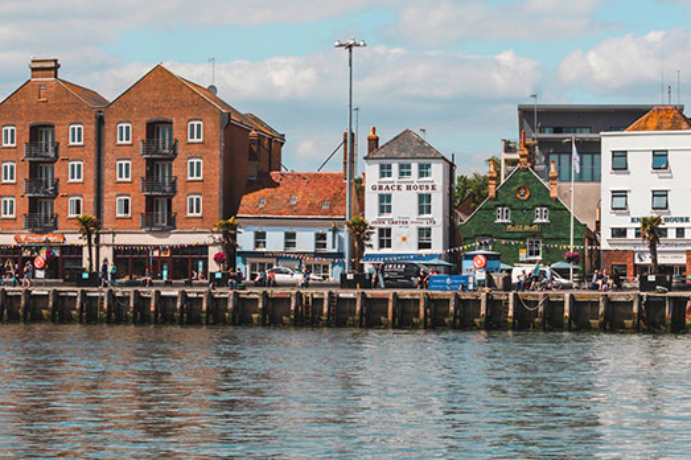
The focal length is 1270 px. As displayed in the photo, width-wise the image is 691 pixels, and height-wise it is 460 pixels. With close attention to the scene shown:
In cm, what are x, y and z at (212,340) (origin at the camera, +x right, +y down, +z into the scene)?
(-597, 495, 5733)

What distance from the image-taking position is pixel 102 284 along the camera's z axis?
252 feet

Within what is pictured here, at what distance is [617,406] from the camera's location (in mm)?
33552

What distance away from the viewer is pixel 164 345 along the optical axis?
2133 inches

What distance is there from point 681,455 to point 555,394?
10363 millimetres

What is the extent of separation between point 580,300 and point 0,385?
3403 centimetres

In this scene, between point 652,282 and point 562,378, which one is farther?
point 652,282

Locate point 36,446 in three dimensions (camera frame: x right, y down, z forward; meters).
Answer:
(-6.37, 4.45, 26.50)

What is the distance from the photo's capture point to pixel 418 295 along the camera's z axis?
65.9 metres

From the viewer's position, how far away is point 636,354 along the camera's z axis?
49811 millimetres

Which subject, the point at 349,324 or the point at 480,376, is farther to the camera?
the point at 349,324

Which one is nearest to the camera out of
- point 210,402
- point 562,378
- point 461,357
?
point 210,402

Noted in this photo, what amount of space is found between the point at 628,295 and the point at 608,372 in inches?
854

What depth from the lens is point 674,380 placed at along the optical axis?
40117 millimetres

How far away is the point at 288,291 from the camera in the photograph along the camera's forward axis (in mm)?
69145

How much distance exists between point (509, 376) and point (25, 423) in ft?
56.0

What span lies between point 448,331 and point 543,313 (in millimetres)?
4853

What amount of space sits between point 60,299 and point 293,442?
47.1m

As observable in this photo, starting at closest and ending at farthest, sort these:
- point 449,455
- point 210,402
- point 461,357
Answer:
1. point 449,455
2. point 210,402
3. point 461,357

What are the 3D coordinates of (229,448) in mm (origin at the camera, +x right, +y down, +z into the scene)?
(-2394, 4509, 26379)

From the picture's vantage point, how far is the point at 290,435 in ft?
92.5

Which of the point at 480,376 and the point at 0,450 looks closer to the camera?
the point at 0,450

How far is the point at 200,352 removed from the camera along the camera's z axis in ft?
166
